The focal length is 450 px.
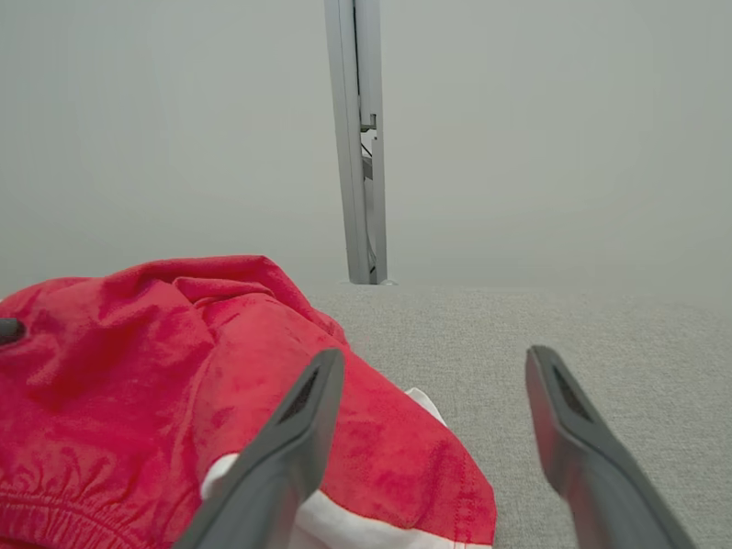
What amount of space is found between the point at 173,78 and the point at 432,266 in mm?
464

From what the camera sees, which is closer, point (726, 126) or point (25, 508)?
point (25, 508)

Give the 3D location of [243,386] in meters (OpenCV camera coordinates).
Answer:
(-0.041, 0.038, 0.160)

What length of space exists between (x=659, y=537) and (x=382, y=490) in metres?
0.14

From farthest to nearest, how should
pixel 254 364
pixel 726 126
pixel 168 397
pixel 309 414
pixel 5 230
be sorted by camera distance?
pixel 5 230 > pixel 726 126 > pixel 168 397 > pixel 254 364 > pixel 309 414

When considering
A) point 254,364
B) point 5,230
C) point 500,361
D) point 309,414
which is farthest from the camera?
point 5,230

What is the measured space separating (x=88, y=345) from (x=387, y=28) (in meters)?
0.56

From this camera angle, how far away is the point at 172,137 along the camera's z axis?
0.70m

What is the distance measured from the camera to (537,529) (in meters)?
0.20

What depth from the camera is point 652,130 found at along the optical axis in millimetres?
603

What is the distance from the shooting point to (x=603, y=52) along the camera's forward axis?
574 millimetres

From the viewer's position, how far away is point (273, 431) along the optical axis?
3.21 inches

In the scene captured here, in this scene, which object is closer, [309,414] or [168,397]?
[309,414]

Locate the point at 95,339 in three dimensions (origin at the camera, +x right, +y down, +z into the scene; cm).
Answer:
(-11.5, 2.8, 20.6)

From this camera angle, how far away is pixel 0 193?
76.8 centimetres

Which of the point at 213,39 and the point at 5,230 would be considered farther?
the point at 5,230

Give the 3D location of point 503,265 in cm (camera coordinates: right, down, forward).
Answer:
(22.5, -1.4, 72.6)

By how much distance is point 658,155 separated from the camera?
61.5cm

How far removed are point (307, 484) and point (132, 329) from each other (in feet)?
0.52

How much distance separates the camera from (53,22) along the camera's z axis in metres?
0.66

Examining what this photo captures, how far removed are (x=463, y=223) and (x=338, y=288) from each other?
316 millimetres

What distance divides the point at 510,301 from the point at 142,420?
319 millimetres

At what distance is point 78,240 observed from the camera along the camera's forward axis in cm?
78.9
